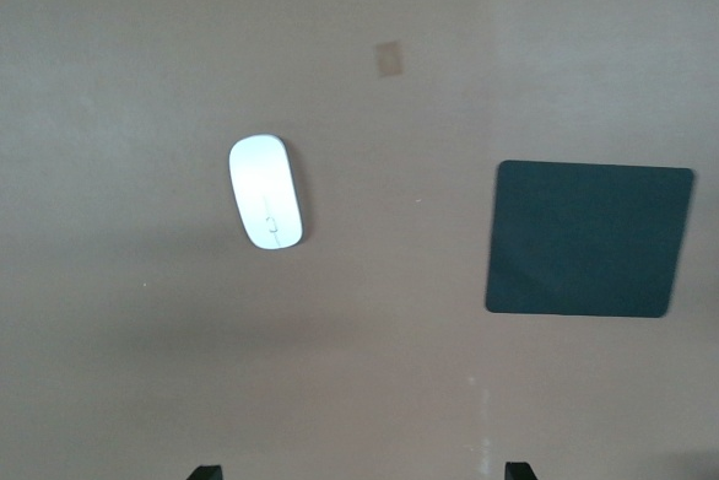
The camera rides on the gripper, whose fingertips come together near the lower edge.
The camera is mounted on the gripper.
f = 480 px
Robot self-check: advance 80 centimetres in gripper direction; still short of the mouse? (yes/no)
no
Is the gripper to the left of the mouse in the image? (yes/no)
no
